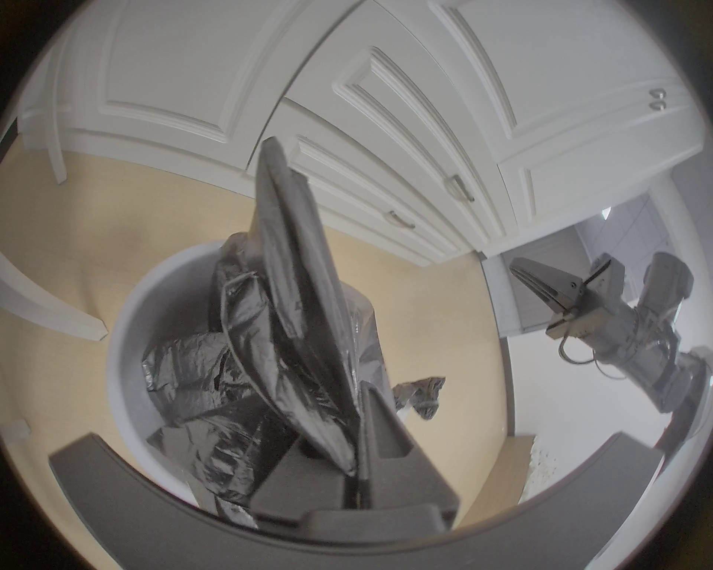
1. Camera-to-surface at (306, 120) range? (in meters) Reply in plain English.
Relative to the camera, the surface at (306, 120) sits at a depth of 0.246 metres.
2. From where this photo was taken, how far away is the surface at (507, 387)? (in meters) Reply in plain English.
The distance from the camera to the surface at (507, 387) comes out to 1.532 metres.
3. How far off is the surface at (344, 150) from whoever took this picture? (in meters) Reply in plain English.
The distance from the camera to the surface at (344, 150) is 0.312 metres.
4. Quick sanity check: the surface at (518, 399) more than 0.6 metres out from the camera? Return a boolean.
true
